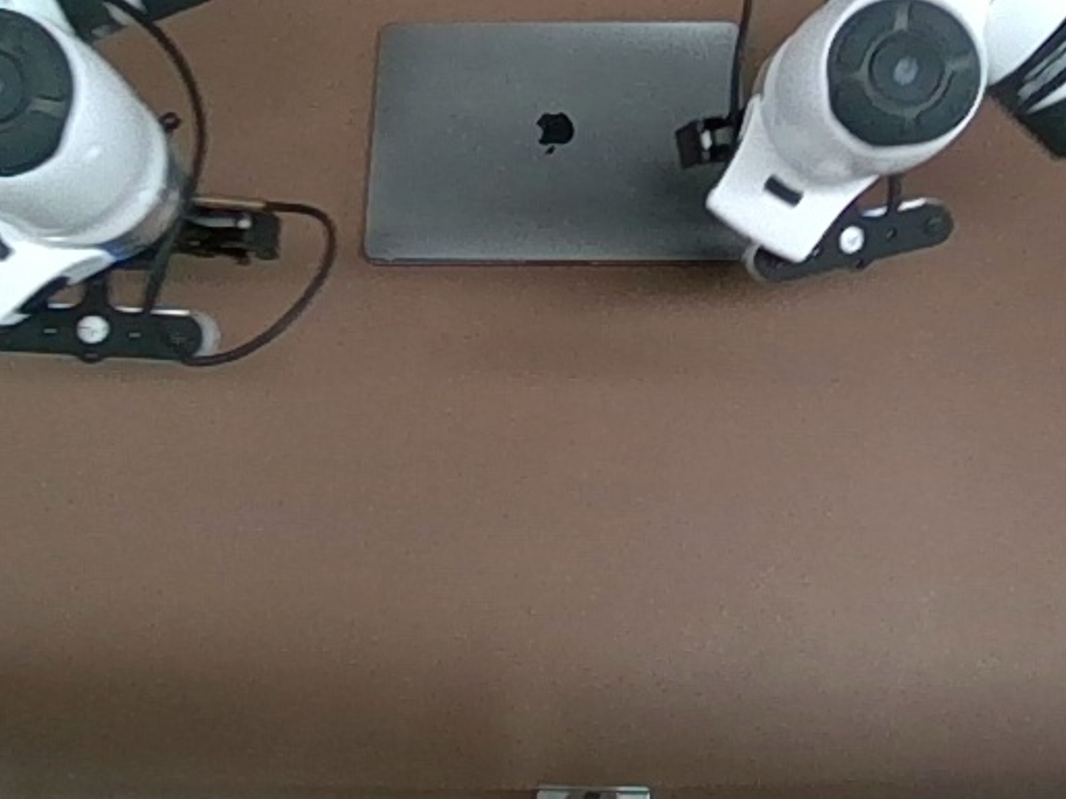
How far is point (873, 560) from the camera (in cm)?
102.0
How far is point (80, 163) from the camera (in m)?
0.59
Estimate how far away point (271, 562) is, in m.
1.02
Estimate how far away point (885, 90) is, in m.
0.59
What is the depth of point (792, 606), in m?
1.01
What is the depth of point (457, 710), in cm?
98.3
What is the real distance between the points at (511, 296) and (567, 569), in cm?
21.7
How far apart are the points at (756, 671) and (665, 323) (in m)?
0.27
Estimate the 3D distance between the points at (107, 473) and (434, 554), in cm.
25.9
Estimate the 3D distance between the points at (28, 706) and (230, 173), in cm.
42.6
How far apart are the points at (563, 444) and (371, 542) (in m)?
0.16
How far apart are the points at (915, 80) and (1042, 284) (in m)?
0.56
